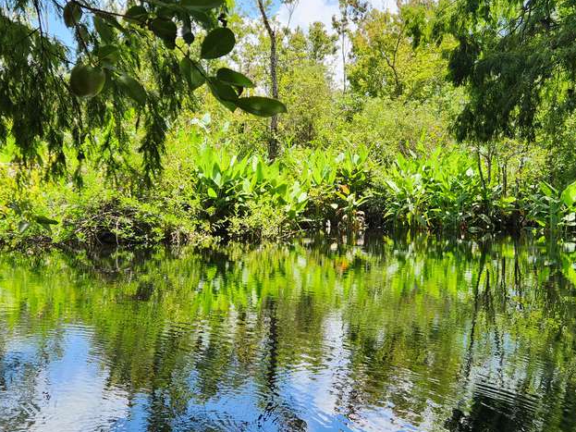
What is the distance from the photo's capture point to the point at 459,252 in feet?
47.6

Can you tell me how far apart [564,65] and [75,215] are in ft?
28.1

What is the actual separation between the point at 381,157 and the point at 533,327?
1595 centimetres

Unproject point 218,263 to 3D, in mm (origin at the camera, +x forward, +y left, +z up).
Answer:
(11858, 1109, -755)

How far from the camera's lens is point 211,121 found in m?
18.1

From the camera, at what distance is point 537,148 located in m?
17.9

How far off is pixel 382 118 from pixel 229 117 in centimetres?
505

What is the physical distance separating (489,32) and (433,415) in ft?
24.4

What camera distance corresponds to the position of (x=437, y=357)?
5948 millimetres

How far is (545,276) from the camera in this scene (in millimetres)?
10894

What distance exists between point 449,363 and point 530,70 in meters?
4.34

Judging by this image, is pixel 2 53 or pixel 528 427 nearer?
pixel 2 53

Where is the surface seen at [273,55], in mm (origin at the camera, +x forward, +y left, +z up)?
(22112, 441, 4880)

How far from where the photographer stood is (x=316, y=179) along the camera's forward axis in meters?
18.1

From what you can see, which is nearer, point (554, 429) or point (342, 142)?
point (554, 429)

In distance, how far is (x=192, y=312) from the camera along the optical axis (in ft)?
25.0

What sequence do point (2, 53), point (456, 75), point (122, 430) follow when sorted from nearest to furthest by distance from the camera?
point (2, 53)
point (122, 430)
point (456, 75)

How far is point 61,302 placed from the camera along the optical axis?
316 inches

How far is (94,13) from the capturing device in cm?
112

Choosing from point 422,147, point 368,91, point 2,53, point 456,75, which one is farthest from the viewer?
point 368,91

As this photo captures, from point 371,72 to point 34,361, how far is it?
106ft

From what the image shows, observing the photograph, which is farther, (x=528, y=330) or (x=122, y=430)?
(x=528, y=330)

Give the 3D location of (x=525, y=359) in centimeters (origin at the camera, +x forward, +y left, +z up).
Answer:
(596, -195, -117)
